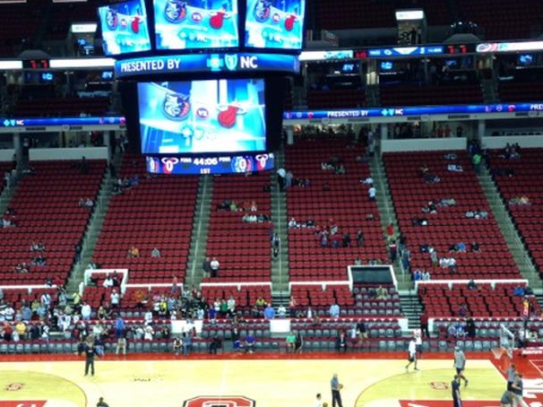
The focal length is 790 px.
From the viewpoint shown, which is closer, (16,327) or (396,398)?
(396,398)

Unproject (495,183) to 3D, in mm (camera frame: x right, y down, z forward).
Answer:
(11388, -1013, 41297)

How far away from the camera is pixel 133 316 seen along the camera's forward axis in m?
32.3

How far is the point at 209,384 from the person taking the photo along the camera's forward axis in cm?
2616

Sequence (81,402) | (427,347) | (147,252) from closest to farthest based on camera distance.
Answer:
(81,402), (427,347), (147,252)

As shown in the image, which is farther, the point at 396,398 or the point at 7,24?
the point at 7,24

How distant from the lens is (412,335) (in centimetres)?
3026

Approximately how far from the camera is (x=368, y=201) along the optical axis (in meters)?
40.2

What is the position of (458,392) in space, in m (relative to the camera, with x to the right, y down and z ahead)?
(5.33, 5.41, 22.88)

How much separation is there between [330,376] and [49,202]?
20.2 m

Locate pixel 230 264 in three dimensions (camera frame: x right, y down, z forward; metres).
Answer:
(-1.86, 2.75, 35.77)

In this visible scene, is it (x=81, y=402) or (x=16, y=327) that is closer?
(x=81, y=402)

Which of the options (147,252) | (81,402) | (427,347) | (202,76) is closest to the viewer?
(202,76)

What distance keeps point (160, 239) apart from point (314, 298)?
868 centimetres

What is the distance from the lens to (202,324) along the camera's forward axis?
31.5 metres

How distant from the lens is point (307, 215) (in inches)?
1545

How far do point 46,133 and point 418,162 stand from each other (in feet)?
70.6

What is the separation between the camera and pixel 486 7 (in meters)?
46.4

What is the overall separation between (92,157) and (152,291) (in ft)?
43.4

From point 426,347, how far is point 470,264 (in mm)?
6246

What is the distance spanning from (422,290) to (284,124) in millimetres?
13356

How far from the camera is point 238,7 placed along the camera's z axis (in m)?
19.5

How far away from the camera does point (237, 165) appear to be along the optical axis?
832 inches
